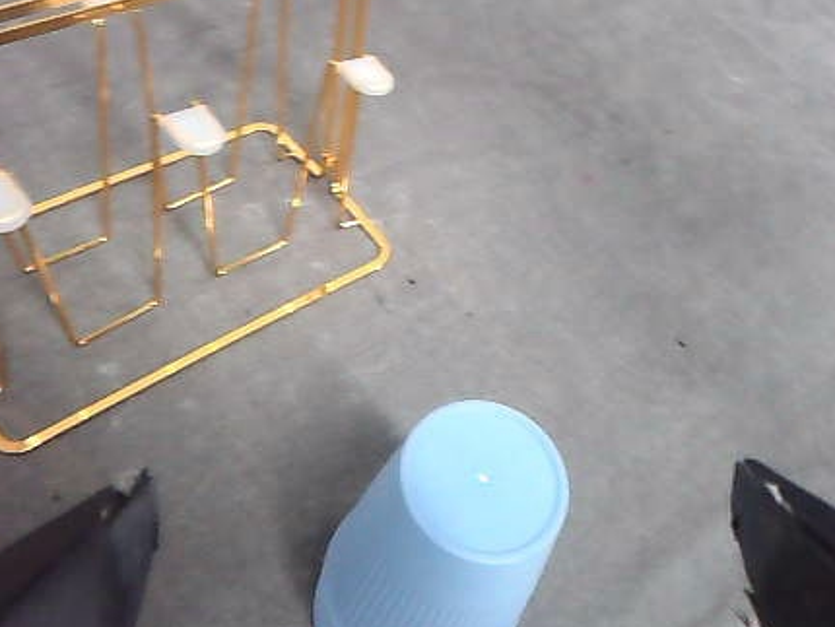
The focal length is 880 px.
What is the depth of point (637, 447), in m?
0.481
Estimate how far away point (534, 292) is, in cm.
53.0
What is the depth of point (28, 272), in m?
0.464
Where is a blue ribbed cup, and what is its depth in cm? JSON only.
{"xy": [435, 561], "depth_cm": 29.0}
